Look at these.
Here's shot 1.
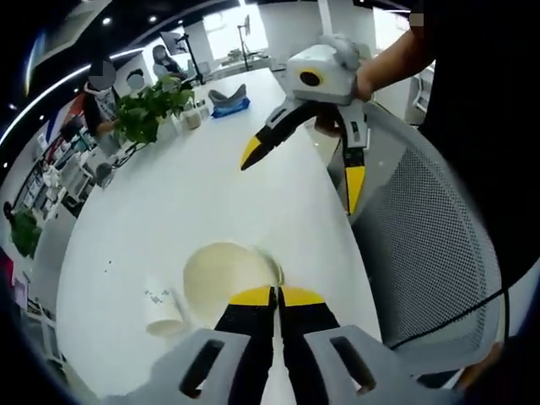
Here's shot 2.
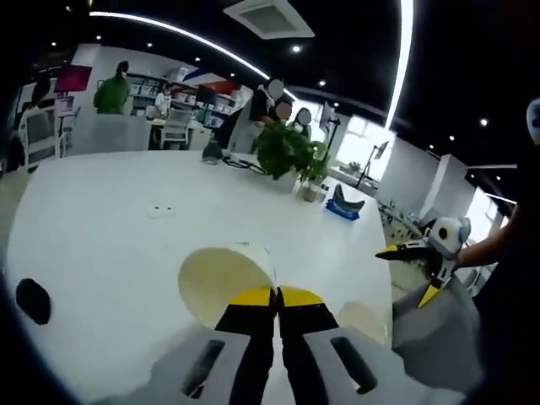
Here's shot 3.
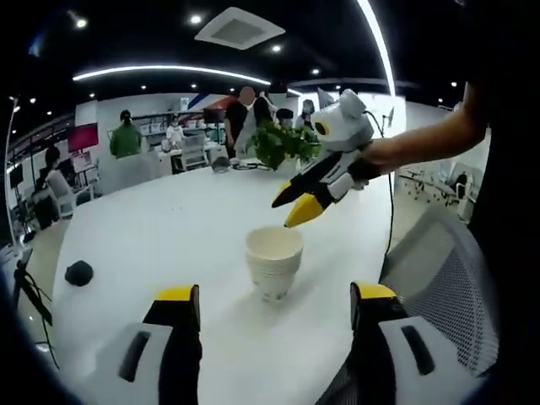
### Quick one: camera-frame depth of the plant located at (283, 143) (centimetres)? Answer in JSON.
{"answer_cm": 80.7}

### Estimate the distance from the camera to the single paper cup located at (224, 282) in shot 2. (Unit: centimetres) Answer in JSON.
{"answer_cm": 10.8}

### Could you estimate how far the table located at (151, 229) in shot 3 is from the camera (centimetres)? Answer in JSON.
{"answer_cm": 41.8}

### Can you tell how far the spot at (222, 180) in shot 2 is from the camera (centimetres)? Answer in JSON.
{"answer_cm": 70.4}

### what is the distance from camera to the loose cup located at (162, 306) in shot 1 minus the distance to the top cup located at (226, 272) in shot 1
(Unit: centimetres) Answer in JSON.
{"answer_cm": 7.0}

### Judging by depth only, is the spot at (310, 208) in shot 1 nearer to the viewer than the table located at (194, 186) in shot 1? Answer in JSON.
{"answer": true}

